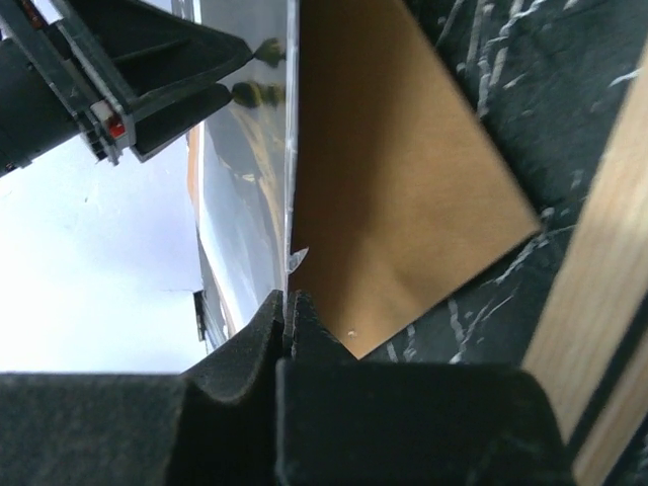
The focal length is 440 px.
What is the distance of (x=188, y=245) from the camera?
2.040ft

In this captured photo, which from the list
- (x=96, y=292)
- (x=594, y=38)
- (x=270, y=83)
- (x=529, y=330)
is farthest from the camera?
(x=96, y=292)

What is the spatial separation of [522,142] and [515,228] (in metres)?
0.02

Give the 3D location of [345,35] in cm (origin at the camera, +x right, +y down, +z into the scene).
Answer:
(0.8, -7.7, 16.5)

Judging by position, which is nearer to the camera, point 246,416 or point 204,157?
point 246,416

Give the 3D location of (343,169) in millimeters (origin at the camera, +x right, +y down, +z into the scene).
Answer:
(8, -30, 184)

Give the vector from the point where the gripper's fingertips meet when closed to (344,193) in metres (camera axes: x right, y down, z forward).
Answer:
(0.021, -0.040, 0.039)

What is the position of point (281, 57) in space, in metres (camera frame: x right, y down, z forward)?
(-0.022, -0.097, 0.228)

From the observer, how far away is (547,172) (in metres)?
0.11

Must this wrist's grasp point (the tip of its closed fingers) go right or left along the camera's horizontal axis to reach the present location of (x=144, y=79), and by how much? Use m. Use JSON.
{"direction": "left", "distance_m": 0.081}

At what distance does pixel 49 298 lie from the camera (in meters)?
0.56

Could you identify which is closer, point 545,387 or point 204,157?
point 545,387

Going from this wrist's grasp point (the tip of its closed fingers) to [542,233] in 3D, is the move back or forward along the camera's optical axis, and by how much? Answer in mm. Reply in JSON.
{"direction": "back", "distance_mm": 38}

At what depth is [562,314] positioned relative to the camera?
0.09 m

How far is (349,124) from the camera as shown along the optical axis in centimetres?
17.3

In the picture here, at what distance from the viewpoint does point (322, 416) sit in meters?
0.03

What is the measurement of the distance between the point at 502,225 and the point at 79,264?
58.0 centimetres

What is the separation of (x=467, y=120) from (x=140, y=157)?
24.1 cm

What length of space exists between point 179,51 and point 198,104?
0.06m

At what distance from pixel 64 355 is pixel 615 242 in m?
0.70

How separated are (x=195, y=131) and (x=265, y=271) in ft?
0.68

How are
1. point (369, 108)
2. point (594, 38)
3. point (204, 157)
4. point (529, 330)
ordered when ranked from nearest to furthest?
point (594, 38) < point (529, 330) < point (369, 108) < point (204, 157)

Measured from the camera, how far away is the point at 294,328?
0.342ft

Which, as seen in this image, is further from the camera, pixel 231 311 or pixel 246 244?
pixel 231 311

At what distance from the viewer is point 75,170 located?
1.686 ft

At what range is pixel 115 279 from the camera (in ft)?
1.96

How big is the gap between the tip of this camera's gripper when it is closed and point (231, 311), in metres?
0.34
